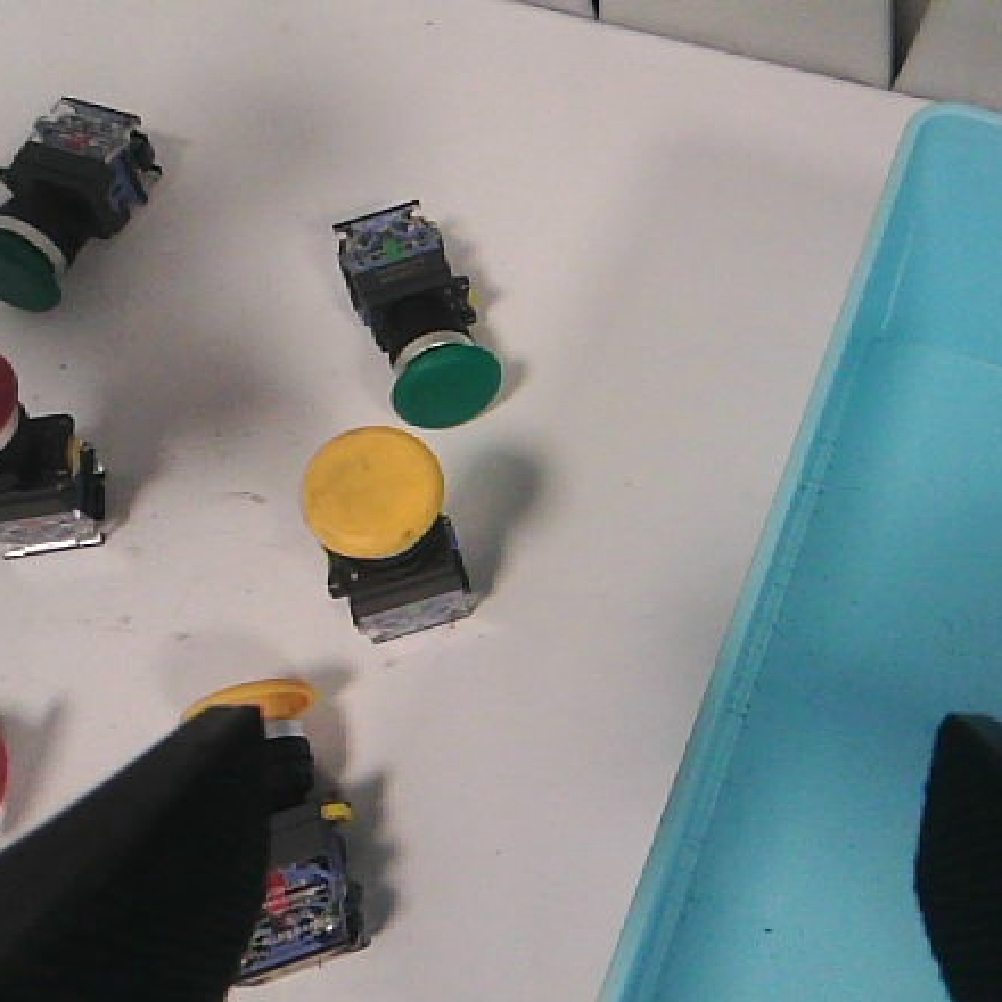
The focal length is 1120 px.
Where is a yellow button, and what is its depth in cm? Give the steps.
Pixel: (374, 479)
Edges: (304, 493), (442, 493)
Size in pixels = 442 - 304 = 138 px
Actual size: about 3.7 cm
Distance from the camera = focal length * actual size / size in pixels = 1120 * 3.7 / 138 = 30.0 cm
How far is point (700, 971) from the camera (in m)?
0.318
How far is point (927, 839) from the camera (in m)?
0.115
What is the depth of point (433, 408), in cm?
38.7
